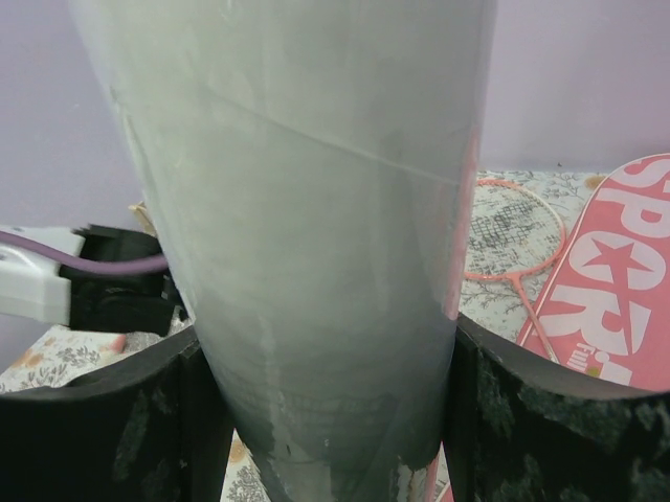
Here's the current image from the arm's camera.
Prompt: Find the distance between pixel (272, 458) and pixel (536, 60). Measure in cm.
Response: roughly 67.3 centimetres

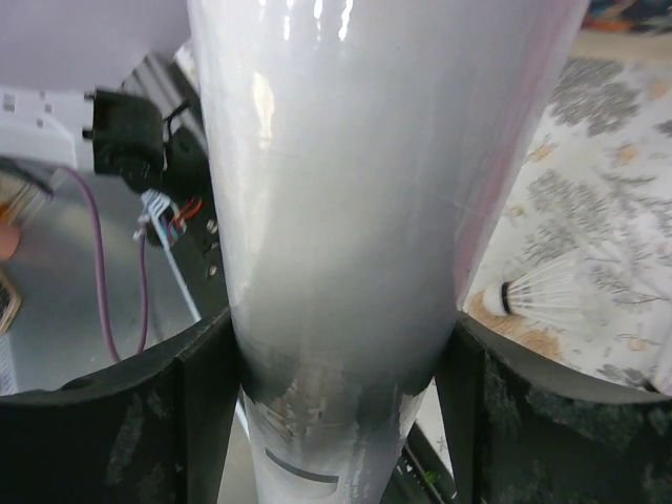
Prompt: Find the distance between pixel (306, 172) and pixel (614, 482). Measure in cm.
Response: roughly 6.2 centimetres

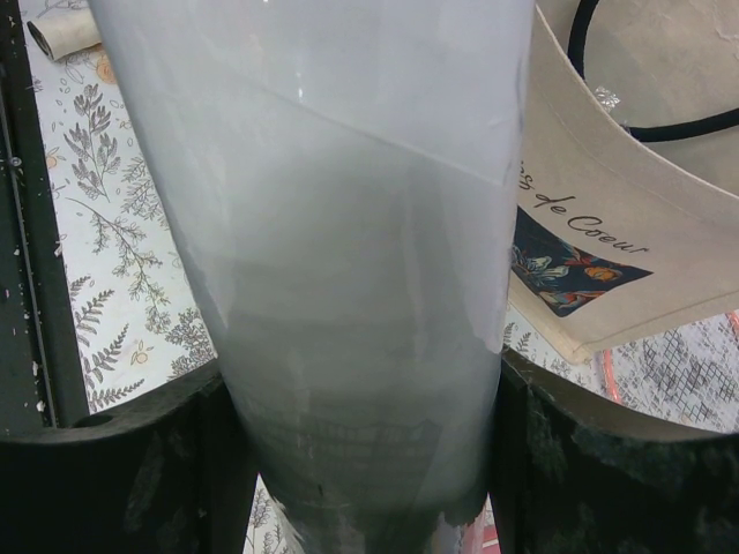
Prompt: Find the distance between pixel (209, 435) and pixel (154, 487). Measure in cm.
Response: roughly 2.2 centimetres

